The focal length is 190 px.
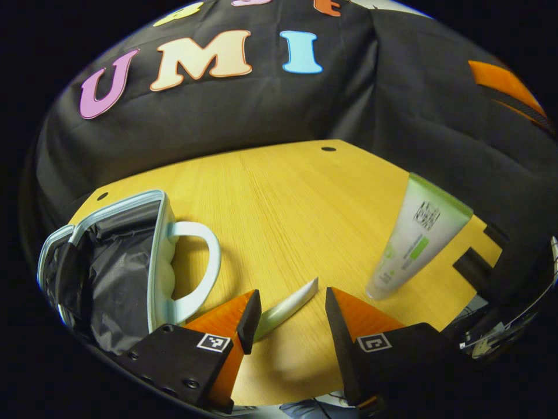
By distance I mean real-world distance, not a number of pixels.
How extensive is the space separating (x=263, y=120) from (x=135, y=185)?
51.7 cm

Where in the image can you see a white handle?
[203, 267]

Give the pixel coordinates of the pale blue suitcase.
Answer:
(115, 262)

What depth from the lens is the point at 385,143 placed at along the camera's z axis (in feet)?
2.295

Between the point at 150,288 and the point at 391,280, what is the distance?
0.682 ft

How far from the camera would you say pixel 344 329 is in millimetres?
79

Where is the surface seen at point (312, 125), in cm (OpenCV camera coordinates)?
(12.8, -38.7, 67.5)

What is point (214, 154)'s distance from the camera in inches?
25.01

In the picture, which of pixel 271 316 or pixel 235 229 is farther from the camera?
pixel 235 229

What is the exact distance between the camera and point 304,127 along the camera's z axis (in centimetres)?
67.3

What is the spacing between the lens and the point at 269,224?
28.5 cm

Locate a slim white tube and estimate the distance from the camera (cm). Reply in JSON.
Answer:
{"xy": [288, 306], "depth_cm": 15.0}

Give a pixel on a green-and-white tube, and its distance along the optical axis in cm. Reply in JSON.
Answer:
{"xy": [418, 238], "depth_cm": 10.0}

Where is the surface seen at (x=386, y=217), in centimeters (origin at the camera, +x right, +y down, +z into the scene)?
(18.3, 1.5, 27.9)

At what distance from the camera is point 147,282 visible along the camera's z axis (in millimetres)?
178

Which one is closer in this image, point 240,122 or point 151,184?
point 151,184

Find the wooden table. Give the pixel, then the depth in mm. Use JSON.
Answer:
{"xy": [283, 198], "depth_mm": 348}

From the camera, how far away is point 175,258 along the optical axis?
224mm

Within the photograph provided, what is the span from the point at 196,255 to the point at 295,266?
13.4 cm

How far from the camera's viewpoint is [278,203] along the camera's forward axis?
1.093 feet

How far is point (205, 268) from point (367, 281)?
0.197m

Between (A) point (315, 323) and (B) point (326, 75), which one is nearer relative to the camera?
(A) point (315, 323)
